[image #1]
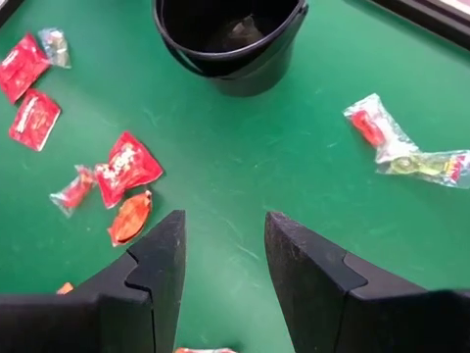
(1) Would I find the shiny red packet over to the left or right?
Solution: left
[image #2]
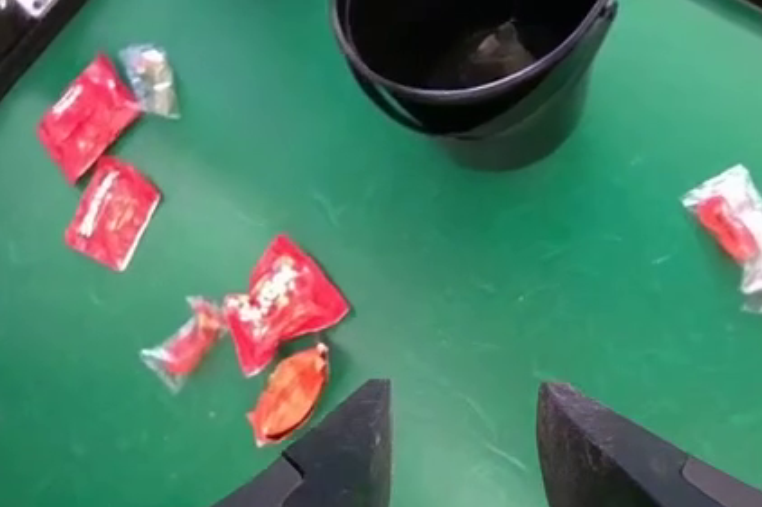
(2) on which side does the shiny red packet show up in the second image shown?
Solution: left
